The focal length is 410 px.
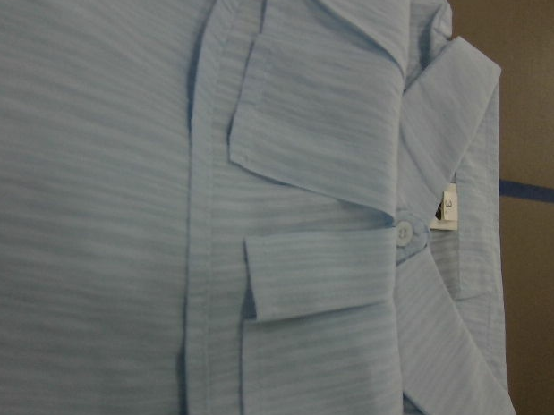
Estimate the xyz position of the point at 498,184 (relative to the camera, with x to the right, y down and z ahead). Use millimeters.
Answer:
(134, -14, 248)

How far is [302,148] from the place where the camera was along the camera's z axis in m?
0.172

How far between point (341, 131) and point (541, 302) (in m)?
0.184

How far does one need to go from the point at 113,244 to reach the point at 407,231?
0.135 m

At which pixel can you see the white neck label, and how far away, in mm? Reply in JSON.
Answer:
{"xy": [447, 208], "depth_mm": 218}

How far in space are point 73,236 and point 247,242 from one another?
58mm

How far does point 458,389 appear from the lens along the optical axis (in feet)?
0.691

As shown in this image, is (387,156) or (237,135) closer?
(237,135)

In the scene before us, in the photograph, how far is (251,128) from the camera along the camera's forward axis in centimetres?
16.1

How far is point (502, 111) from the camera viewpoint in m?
0.259

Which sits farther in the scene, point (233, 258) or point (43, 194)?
point (233, 258)

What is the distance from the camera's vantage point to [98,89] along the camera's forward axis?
0.433ft

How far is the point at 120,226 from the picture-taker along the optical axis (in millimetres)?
131

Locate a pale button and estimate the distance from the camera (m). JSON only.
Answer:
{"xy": [405, 232], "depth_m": 0.200}

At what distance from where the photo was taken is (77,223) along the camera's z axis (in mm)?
124

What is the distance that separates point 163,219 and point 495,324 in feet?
0.639

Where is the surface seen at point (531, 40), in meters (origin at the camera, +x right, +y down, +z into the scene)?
(0.175, -0.115, 0.283)

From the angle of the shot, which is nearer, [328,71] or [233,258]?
[233,258]

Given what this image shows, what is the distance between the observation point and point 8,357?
0.115m
